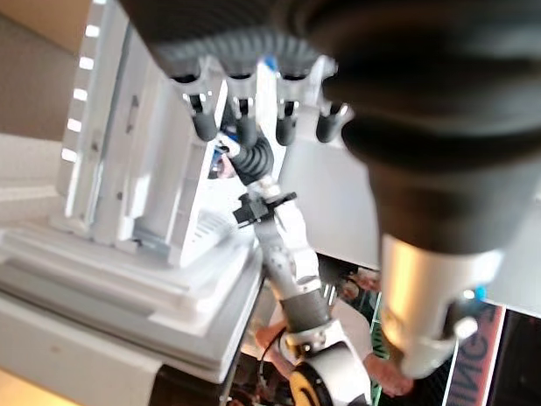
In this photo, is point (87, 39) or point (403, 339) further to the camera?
point (87, 39)

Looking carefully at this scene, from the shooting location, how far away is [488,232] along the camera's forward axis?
0.063m

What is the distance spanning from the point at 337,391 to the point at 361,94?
0.307 meters

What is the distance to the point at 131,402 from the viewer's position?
143 mm

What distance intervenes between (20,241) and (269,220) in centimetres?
22.1

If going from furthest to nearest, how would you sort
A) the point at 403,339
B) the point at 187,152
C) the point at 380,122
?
the point at 187,152
the point at 403,339
the point at 380,122

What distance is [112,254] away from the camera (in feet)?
0.708

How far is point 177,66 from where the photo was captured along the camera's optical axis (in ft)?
0.309

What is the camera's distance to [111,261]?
0.673ft

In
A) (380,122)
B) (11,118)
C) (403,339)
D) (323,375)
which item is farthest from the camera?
(11,118)

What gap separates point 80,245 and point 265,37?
0.219m

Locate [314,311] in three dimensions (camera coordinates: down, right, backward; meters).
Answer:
(0.128, 0.051, -0.312)

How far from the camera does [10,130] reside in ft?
1.852

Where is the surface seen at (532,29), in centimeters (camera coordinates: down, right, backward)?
(-2.7, 4.0, -4.2)

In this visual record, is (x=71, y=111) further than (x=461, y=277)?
Yes

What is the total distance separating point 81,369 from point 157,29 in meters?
0.175

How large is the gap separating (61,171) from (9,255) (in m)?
0.076

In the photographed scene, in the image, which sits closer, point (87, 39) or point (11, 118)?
point (87, 39)

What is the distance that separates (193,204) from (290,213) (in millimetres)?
146

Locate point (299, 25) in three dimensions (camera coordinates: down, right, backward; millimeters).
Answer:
(-39, 7, -63)

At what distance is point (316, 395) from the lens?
0.884ft

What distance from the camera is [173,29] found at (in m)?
0.074

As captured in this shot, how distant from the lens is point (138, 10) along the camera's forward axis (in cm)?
7.1
